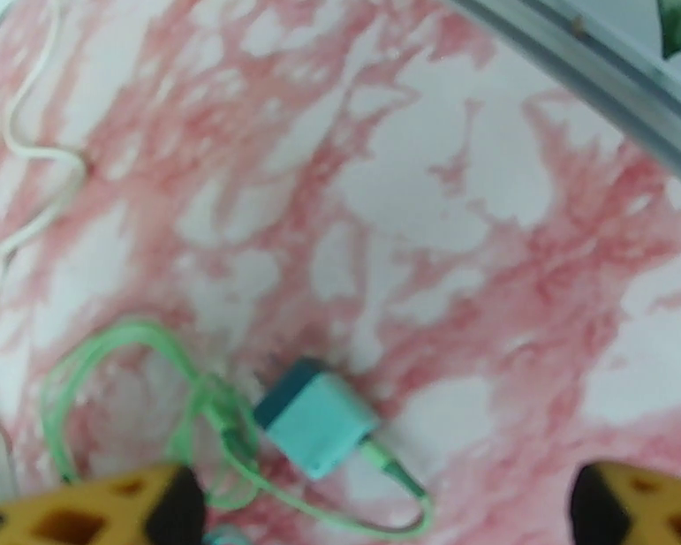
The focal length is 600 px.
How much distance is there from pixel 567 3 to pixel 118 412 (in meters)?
0.367

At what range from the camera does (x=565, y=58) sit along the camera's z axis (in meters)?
0.308

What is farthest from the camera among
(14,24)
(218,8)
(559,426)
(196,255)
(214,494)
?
(14,24)

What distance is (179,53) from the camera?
0.344 m

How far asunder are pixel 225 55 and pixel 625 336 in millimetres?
269

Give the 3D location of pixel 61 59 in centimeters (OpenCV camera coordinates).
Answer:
(-21.3, -15.2, 38.2)

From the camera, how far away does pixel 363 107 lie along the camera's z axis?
0.299 meters

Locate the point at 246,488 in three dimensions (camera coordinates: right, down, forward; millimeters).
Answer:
(-50, 112, 289)

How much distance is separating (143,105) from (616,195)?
279mm

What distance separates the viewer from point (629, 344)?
0.243 metres

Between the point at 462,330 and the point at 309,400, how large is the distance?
7.6 centimetres

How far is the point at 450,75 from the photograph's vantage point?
0.942ft

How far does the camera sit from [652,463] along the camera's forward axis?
23.1cm

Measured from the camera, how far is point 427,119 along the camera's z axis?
287mm

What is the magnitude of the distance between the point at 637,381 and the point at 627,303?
1.44 inches

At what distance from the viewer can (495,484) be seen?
0.828 ft

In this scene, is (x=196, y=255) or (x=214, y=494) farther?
(x=196, y=255)

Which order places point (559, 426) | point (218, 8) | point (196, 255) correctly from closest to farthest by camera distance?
point (559, 426) < point (196, 255) < point (218, 8)

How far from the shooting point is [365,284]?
0.936ft

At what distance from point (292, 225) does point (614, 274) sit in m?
0.160

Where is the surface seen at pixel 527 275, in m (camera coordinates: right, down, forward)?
(0.085, 0.002, 0.262)

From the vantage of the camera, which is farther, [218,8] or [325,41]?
[218,8]

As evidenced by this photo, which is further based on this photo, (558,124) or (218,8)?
(218,8)
